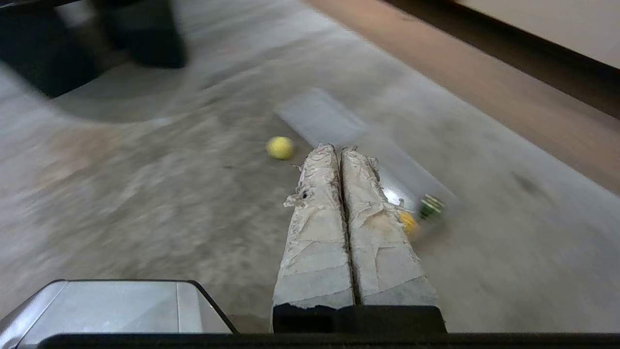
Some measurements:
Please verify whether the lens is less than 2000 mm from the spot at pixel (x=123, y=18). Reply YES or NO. YES
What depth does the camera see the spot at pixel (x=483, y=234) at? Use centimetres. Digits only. 77.7
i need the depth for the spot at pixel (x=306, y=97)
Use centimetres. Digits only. 112.0
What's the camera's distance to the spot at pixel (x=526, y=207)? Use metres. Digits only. 0.820
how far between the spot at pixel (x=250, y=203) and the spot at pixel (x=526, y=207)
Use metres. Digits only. 0.737
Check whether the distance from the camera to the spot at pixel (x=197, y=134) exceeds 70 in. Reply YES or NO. NO
